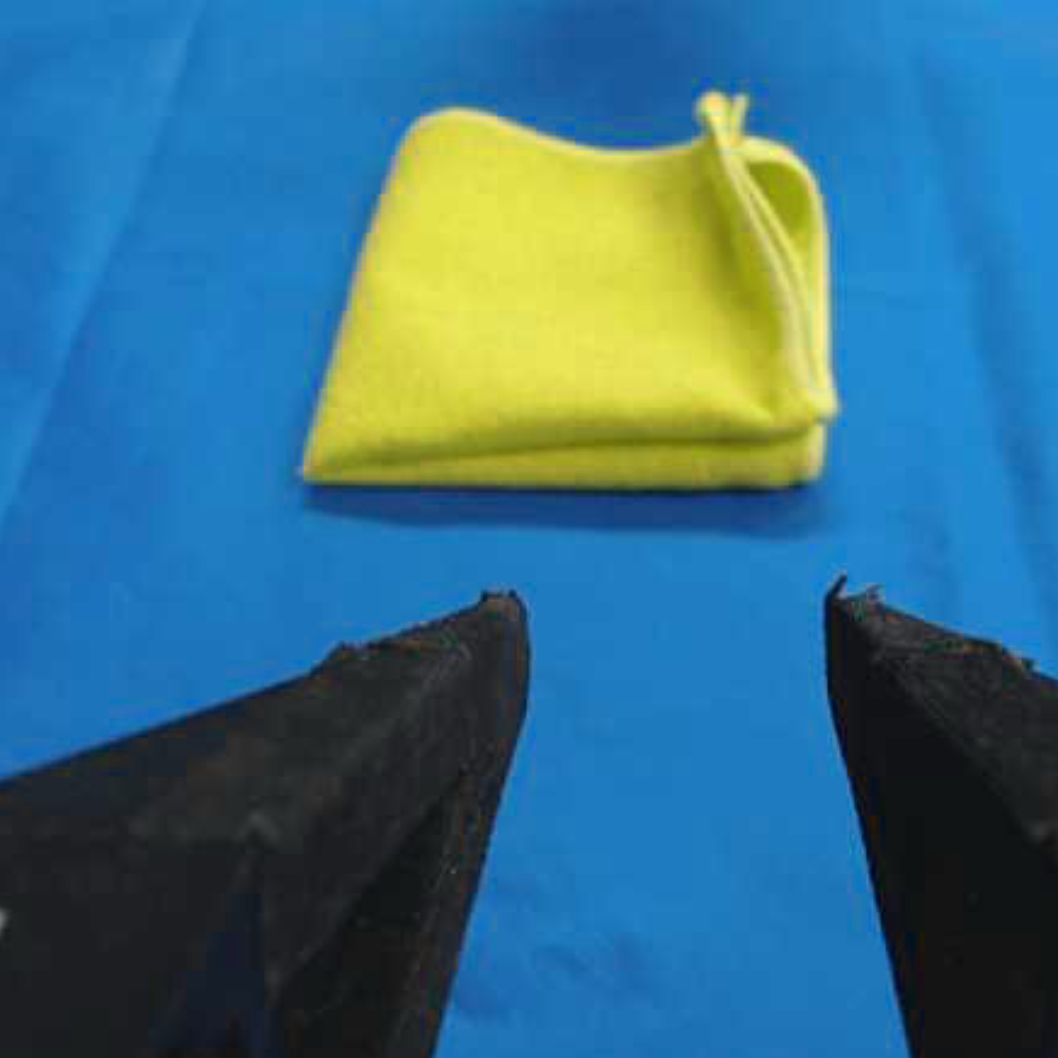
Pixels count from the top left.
What would you say the width of the bright-yellow fuzzy microfibre towel is in centimeters? Use a full sentence.
Width-wise, the bright-yellow fuzzy microfibre towel comes in at 13.5 cm.

Looking at this photo, what's the depth of the bright-yellow fuzzy microfibre towel in centimeters? Use a full sentence.
The distance between the lens and the bright-yellow fuzzy microfibre towel is 43.2 cm.

